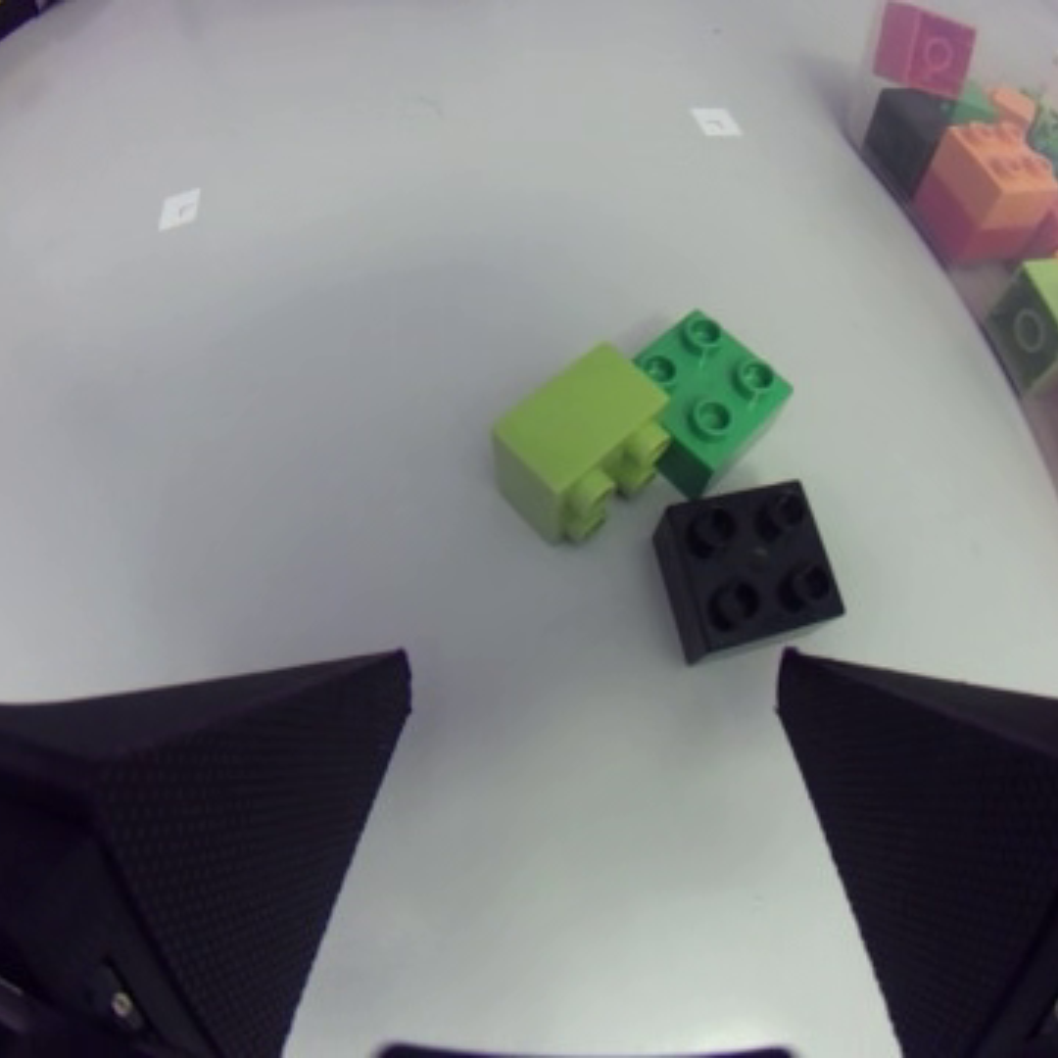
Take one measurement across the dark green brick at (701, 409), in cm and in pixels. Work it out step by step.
True size ≈ 3.2 cm
Edge pixels: (638, 354), (747, 448)
Size in pixels = √((747 − 638)² + (448 − 354)²) = 144 px
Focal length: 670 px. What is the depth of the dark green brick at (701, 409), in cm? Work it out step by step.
Distance = focal length × true size ÷ size in pixels = 670 × 3.2 ÷ 144 = 14.9 cm
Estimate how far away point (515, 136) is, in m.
0.208
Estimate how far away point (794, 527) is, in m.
0.134
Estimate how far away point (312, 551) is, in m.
0.145
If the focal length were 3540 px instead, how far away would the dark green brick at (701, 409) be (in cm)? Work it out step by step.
Distance = focal length × true size ÷ size in pixels = 3540 × 3.2 ÷ 144 = 78.7 cm
